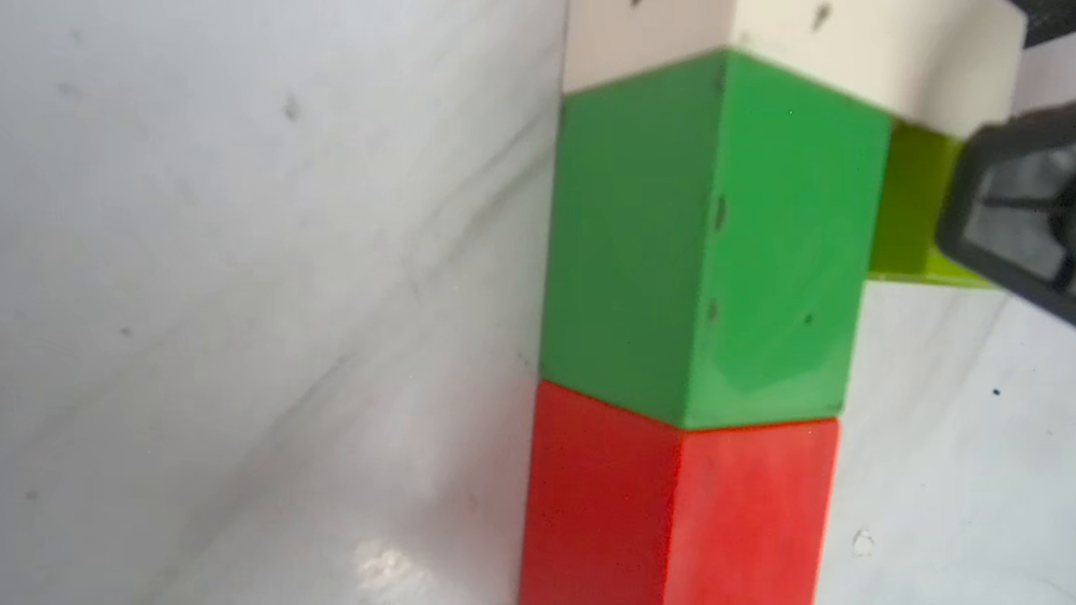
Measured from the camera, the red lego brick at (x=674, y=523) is 74 millimeters away.
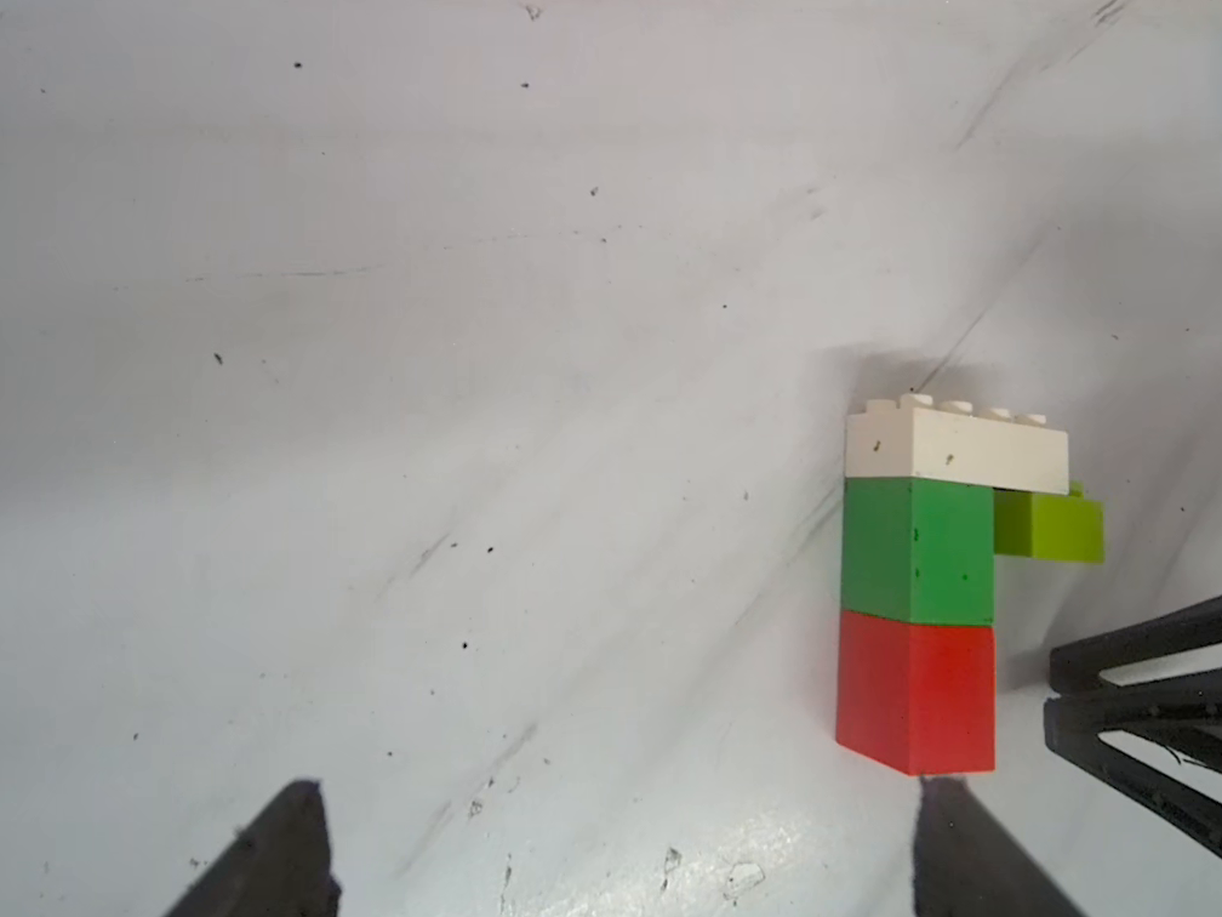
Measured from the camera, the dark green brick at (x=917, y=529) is 231 millimeters away.
